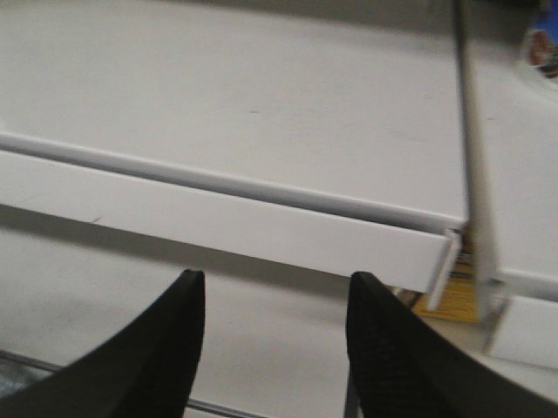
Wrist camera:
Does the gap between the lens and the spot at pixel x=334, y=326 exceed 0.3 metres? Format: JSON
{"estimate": true}
